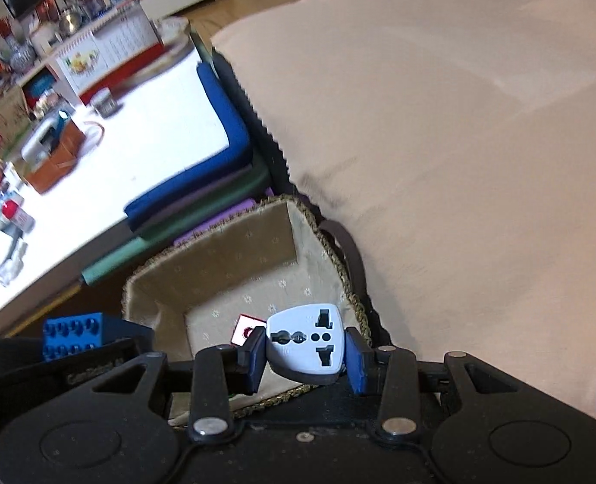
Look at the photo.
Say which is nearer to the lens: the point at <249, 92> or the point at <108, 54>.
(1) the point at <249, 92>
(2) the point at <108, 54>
(1)
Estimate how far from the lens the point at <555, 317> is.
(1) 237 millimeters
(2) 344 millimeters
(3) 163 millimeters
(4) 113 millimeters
(3)
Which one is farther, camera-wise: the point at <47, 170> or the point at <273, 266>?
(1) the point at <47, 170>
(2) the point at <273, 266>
(1)
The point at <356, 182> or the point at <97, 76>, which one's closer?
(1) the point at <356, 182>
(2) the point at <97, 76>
(1)
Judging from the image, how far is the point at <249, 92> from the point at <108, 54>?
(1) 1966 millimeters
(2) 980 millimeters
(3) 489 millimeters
(3)
